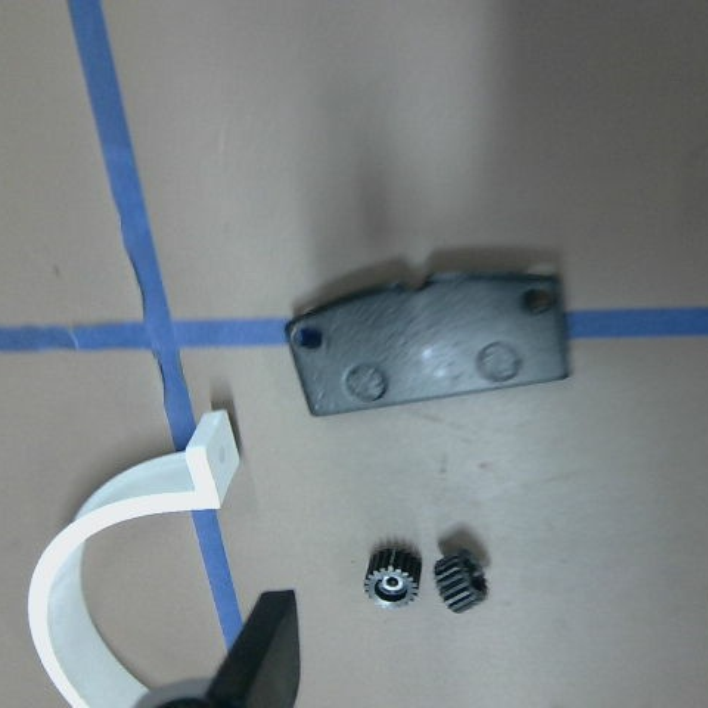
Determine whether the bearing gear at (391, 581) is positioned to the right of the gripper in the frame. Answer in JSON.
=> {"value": false}
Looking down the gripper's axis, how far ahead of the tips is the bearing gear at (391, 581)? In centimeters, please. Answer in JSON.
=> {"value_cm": 10.5}
